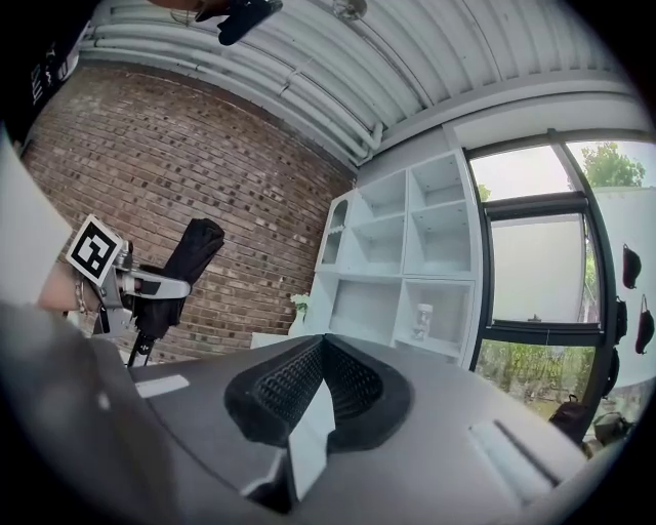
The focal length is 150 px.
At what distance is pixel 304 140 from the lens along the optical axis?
126.3 centimetres

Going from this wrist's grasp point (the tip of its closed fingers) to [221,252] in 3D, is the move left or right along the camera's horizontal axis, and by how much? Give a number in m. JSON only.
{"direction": "left", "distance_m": 0.673}

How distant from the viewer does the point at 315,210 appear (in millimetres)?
1329

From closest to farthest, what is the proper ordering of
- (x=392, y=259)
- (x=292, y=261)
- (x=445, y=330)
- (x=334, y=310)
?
(x=445, y=330) < (x=392, y=259) < (x=292, y=261) < (x=334, y=310)

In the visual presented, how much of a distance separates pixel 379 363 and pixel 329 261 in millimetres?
999

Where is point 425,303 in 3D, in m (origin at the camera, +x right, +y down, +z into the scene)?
(0.548, 0.238, 0.760)

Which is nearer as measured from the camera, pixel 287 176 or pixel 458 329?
pixel 458 329

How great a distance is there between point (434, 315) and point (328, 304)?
2.502ft

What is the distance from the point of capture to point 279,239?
1.132 metres

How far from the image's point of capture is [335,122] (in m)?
1.143

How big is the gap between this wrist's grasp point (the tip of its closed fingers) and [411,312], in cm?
67.2

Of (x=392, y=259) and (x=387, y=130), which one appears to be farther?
(x=387, y=130)

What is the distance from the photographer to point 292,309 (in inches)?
46.76

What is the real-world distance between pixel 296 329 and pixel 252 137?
1490 millimetres

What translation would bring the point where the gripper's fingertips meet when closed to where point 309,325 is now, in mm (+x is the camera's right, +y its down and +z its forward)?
(-131, 438, 1001)

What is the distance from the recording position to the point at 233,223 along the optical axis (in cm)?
92.7

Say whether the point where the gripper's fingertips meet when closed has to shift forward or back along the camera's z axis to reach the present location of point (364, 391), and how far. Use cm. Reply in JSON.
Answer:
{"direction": "back", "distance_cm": 4.2}

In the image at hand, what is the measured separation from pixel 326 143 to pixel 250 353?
1801 mm

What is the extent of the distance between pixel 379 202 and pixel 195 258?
47.02 inches

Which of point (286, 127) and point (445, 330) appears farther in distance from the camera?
point (286, 127)

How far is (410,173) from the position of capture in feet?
2.411

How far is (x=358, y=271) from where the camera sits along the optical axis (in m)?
1.034

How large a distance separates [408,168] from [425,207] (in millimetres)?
308

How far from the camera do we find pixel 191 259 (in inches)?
7.89

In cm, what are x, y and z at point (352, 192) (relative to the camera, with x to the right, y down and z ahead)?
(18.4, -50.7, 108.8)

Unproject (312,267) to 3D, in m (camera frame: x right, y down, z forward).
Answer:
(-0.130, 0.057, 1.304)

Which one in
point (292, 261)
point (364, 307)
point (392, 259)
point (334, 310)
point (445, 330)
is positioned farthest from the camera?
point (334, 310)
